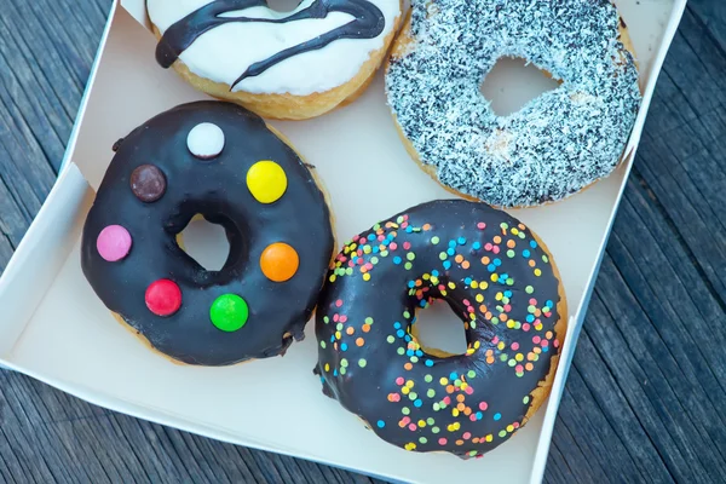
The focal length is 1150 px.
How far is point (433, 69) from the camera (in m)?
0.427
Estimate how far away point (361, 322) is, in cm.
40.6
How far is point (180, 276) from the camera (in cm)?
40.7
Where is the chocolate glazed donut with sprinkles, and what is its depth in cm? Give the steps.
Location: (224, 196)
Edge pixels: (171, 111), (248, 358)
Span in pixels = sqrt((248 - 171)**2 + (358 - 111)**2) = 259 px
Real span ~ 9.1 cm
Distance = focal length * real span / span in pixels = 1150 * 9.1 / 259 = 40.4 cm
